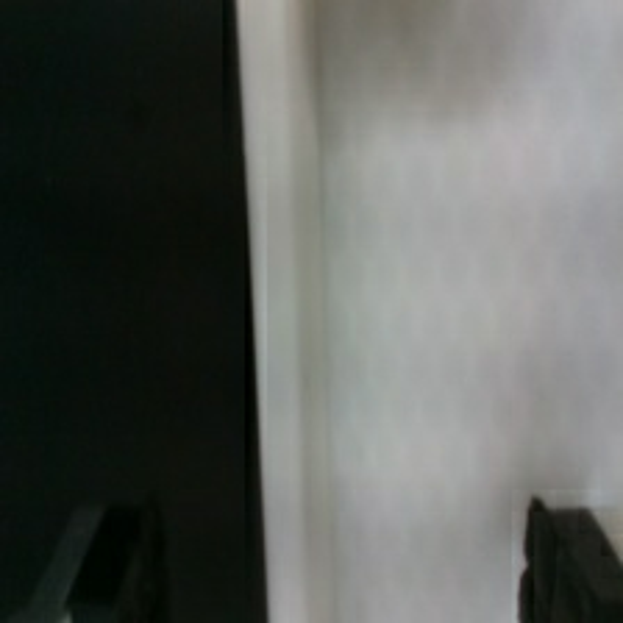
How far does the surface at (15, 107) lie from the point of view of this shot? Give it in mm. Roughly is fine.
The surface at (15, 107) sits about 105 mm away.
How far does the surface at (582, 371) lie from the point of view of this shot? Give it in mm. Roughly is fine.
The surface at (582, 371) sits about 87 mm away.
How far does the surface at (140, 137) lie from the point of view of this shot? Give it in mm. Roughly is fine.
The surface at (140, 137) sits about 100 mm away.
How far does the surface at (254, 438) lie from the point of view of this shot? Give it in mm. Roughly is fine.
The surface at (254, 438) sits about 105 mm away.
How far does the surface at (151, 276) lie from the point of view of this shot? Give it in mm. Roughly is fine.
The surface at (151, 276) sits about 104 mm away.
